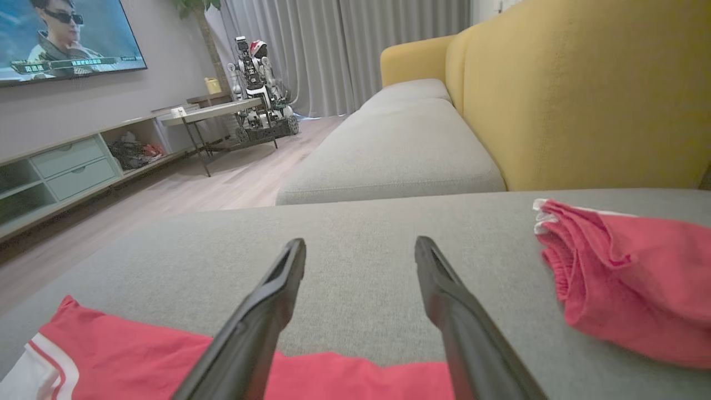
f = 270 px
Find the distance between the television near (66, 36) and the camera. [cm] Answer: About 197 cm from the camera.
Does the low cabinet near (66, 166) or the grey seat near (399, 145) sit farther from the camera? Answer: The low cabinet, by depth.
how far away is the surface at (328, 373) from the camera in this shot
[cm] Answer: I'd say 18 cm.
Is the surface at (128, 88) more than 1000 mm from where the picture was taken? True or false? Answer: True.
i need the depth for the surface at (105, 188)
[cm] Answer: The depth is 214 cm.
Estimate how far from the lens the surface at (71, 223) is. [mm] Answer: That's 1813 mm.
